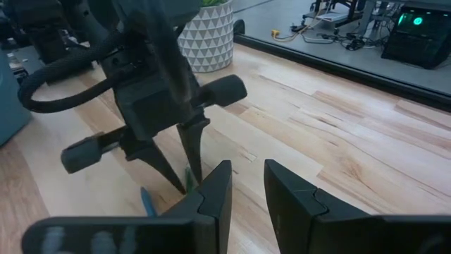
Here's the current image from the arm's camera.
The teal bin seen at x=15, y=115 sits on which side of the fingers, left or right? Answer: That's left.
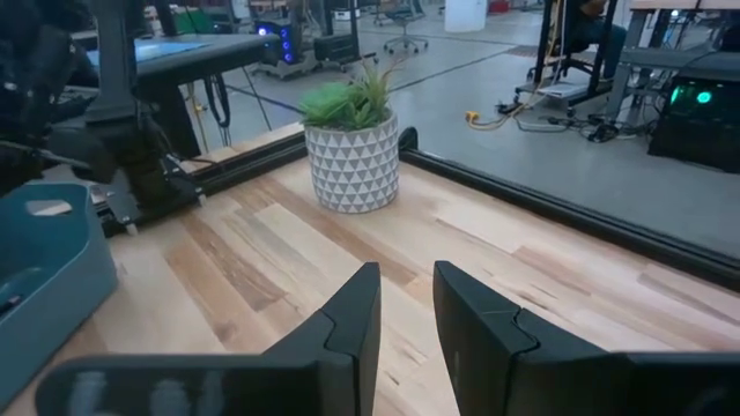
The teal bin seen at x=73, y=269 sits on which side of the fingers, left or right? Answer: That's left.
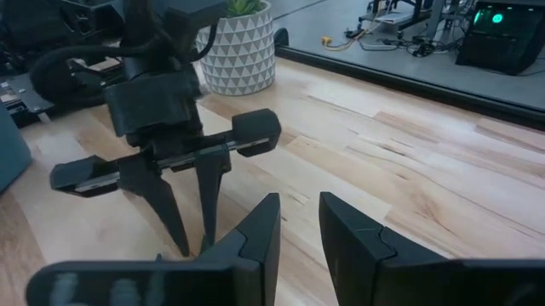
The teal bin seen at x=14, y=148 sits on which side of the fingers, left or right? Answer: That's left.
